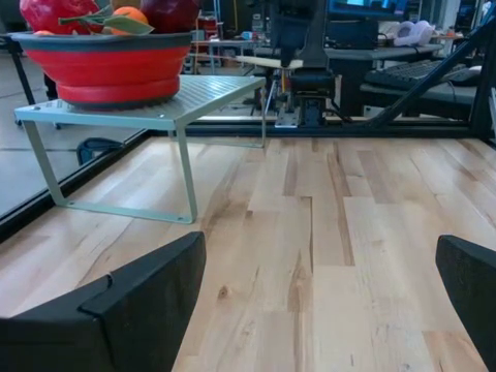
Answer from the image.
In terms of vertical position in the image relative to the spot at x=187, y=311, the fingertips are further up.
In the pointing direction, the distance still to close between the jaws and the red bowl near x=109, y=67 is 12.4 inches.
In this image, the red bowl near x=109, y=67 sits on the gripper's left.
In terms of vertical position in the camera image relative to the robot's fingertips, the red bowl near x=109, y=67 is further up.
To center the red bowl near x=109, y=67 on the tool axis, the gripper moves 8.9 inches to the left and 2.2 inches up.
